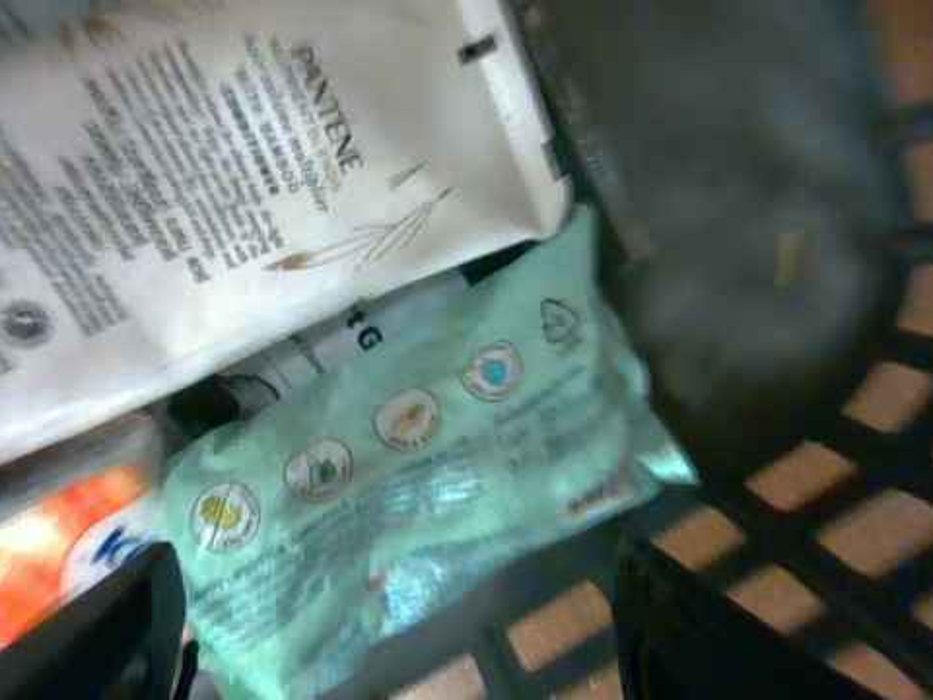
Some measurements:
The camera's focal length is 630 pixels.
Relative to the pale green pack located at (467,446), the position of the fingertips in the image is lower.
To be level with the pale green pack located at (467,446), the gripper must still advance 3.2 cm.
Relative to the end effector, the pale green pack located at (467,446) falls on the right.
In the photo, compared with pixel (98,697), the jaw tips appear higher.
